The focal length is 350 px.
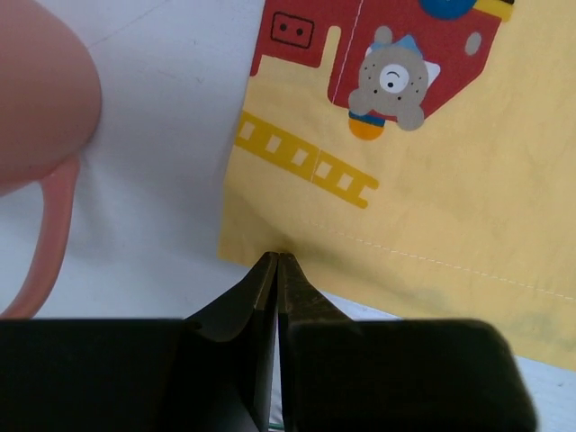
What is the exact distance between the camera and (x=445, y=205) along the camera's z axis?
130 mm

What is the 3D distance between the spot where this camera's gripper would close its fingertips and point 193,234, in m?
0.037

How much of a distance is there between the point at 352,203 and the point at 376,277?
3.3 centimetres

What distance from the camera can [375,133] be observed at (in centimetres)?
12.6

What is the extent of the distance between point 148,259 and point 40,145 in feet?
0.208

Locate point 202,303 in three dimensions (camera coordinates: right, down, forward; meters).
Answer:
(-0.040, 0.038, 0.161)

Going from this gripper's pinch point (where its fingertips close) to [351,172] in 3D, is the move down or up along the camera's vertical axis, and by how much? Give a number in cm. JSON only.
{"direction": "up", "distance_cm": 3.4}

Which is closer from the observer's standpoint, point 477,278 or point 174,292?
point 477,278

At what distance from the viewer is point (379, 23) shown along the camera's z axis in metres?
0.115

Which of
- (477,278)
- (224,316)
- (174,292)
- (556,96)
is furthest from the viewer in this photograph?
(174,292)

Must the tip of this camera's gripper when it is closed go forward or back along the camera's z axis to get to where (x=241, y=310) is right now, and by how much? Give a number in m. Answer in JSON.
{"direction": "back", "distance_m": 0.065}

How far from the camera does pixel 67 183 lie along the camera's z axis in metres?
0.132

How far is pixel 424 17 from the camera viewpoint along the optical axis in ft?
0.368

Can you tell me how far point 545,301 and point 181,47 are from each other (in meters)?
0.169

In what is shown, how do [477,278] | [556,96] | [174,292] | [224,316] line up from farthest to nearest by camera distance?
1. [174,292]
2. [477,278]
3. [556,96]
4. [224,316]

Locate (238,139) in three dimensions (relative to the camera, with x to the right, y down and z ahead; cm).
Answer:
(-2.0, -3.1, 13.4)

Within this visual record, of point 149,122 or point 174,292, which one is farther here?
point 174,292

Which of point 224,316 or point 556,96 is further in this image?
point 556,96

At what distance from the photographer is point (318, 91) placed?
12.4 centimetres

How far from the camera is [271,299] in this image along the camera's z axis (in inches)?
4.53

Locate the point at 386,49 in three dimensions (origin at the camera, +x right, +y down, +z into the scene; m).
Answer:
(0.032, -0.057, 0.117)

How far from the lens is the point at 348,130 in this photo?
127 millimetres

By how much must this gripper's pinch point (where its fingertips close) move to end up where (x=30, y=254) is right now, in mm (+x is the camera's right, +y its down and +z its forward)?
(-120, 0, 18)

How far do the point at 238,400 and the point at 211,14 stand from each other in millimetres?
121

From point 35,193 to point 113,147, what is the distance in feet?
0.157

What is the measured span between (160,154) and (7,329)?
117 millimetres

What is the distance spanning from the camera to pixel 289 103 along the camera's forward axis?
0.127 m
